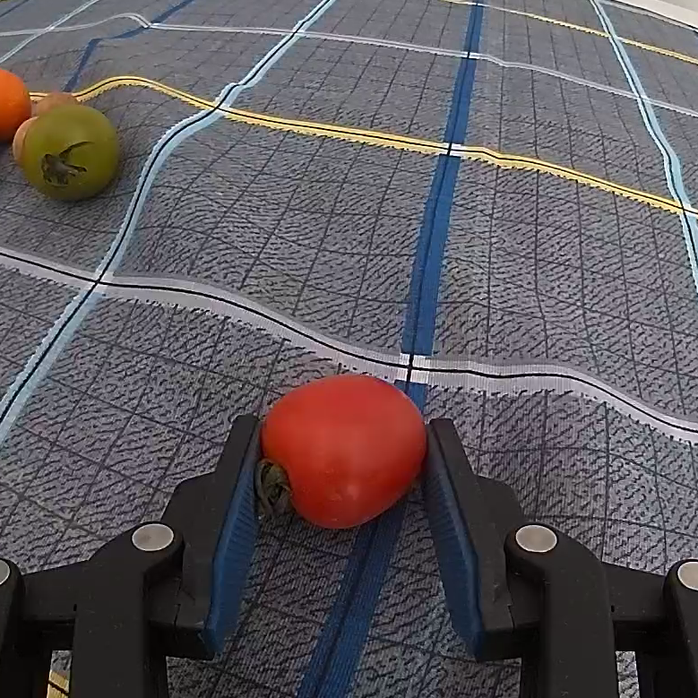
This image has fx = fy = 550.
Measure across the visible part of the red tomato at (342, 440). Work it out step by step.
True span ≈ 3.3 cm
Opposite edges: (336, 531), (347, 373)
Span in pixels = sqrt((347 - 336)^2 + (531 - 373)^2) = 158 px
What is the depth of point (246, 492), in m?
0.097
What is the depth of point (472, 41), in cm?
30.9
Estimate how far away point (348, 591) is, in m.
0.106
